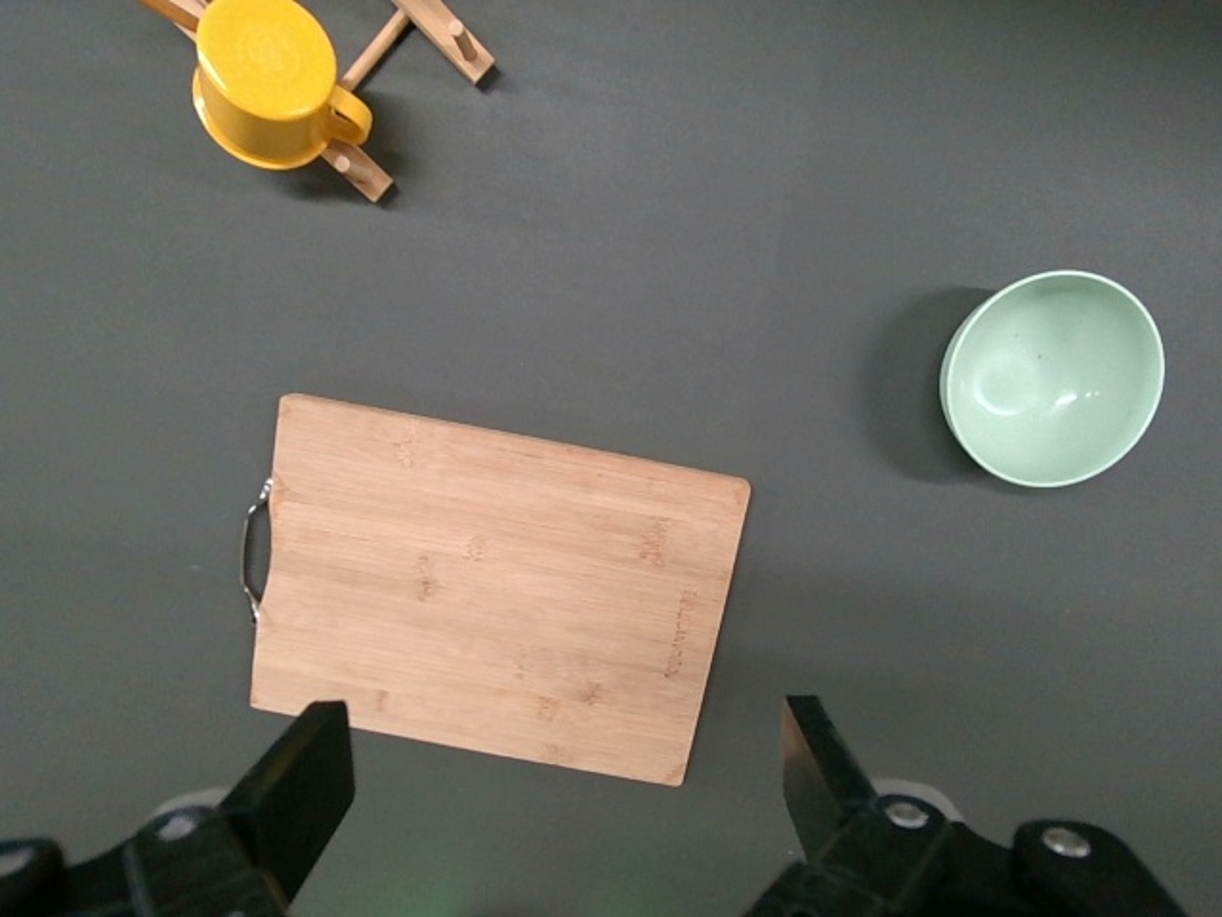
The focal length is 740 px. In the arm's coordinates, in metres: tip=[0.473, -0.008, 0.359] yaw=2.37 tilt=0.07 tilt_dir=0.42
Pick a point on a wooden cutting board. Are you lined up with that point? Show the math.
Wooden cutting board: at (503, 593)
Going straight down, the gripper lands at: (616, 477)
Offset right in the picture ≈ -0.082 m
Offset up in the picture ≈ -0.083 m
Picture right, in the arm's axes = (cos(yaw), sin(yaw)) = (cos(2.37), sin(2.37)) = (-0.717, 0.697)
Picture up, in the arm's axes = (-sin(yaw), cos(yaw)) = (-0.697, -0.717)
Move = offset right × picture right + offset up × picture up = -0.082 × (-0.717, 0.697) + (-0.083) × (-0.697, -0.717) = (0.117, 0.002) m
Goal = tip + move = (0.473, -0.008) + (0.117, 0.002) = (0.590, -0.006) m
Distance to move = √(0.117² + 0.002²) = 0.117 m
Lined up (within 0.02 m)? 0.117 ≥ 0.02, so no
